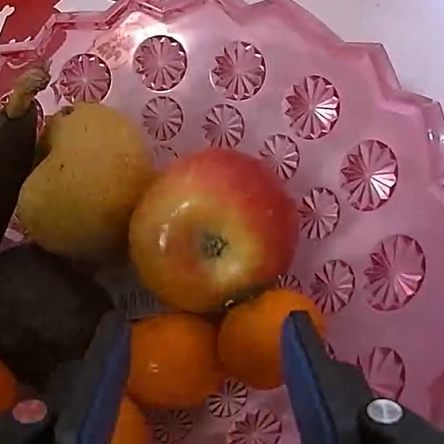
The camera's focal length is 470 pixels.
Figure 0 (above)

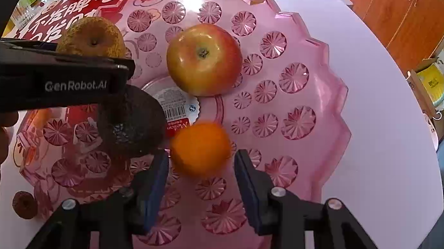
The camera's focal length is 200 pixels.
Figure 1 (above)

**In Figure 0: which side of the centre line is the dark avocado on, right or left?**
Left

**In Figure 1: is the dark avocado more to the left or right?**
Left

